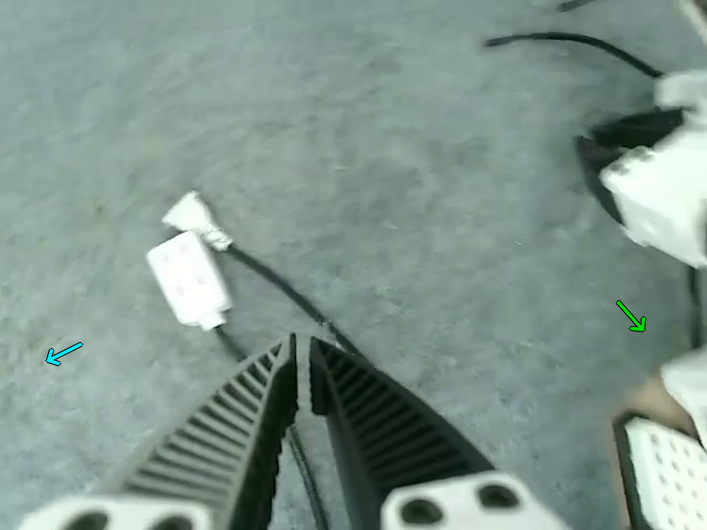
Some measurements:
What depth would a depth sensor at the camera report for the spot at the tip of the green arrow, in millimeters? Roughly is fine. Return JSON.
{"estimate_mm": 293}
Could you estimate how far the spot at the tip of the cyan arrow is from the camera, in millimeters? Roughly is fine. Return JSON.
{"estimate_mm": 293}
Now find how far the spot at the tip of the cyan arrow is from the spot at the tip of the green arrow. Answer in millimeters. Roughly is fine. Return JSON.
{"estimate_mm": 349}
